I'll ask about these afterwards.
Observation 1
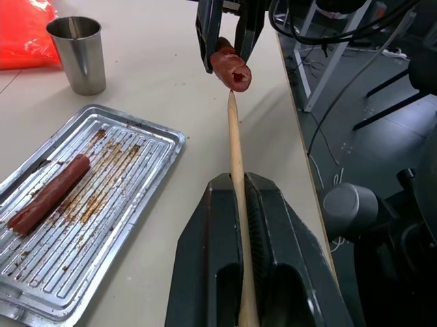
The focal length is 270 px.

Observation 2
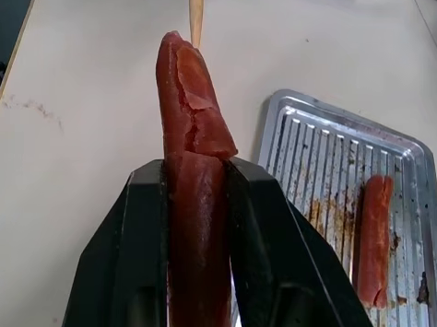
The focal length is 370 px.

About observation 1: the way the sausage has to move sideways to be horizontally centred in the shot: right.
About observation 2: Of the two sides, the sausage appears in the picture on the right.
